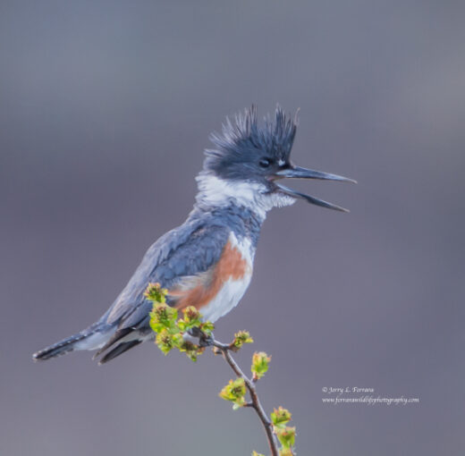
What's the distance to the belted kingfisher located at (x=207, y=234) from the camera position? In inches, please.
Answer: Approx. 29.7 inches
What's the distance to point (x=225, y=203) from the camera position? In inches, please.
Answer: Approx. 30.5 inches
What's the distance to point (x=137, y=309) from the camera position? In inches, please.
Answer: Approx. 26.3 inches
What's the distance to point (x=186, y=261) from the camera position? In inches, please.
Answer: Approx. 29.0 inches
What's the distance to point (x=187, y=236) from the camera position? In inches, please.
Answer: Approx. 29.4 inches
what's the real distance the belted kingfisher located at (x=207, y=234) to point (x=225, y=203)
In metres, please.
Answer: Approx. 0.035 metres
